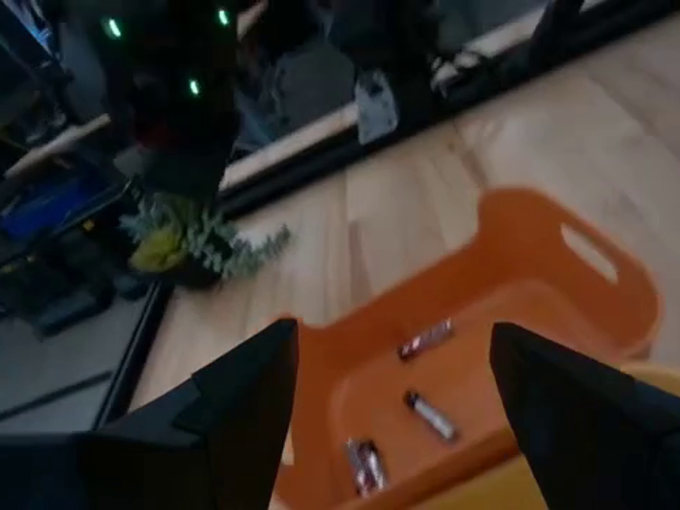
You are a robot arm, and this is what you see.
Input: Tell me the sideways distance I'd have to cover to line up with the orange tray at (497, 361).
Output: 1 in right
